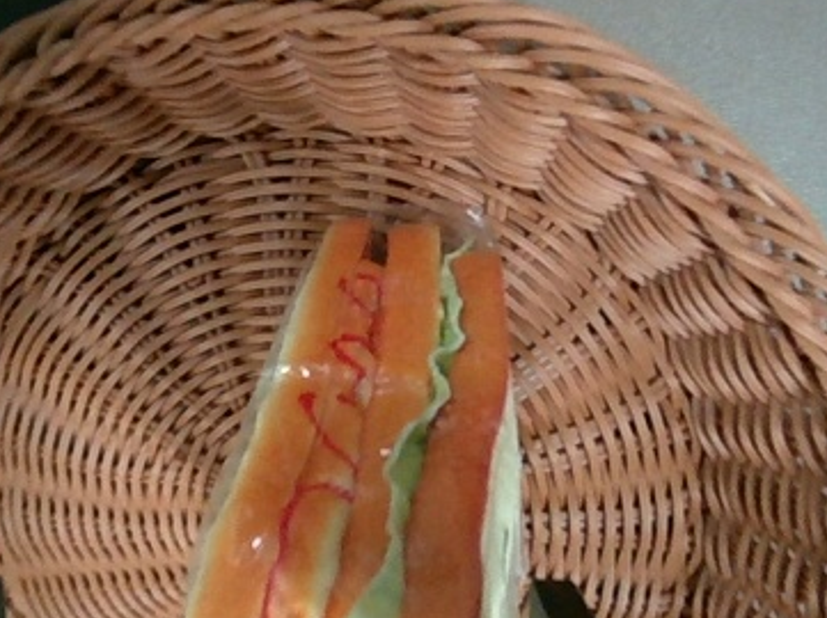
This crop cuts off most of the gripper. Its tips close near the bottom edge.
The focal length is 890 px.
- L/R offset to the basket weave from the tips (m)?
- 0.076 meters to the left
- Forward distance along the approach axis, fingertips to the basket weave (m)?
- 0.104 meters
